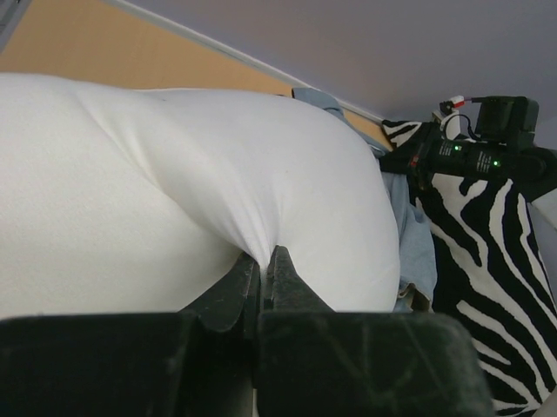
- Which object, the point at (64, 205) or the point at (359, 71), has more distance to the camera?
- the point at (359, 71)
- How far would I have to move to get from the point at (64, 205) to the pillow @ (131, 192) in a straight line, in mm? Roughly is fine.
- approx. 28 millimetres
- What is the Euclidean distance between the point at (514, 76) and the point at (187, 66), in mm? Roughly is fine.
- approx. 714 millimetres
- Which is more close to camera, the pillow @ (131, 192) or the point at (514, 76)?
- the pillow @ (131, 192)
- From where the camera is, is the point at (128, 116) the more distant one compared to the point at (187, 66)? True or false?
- false
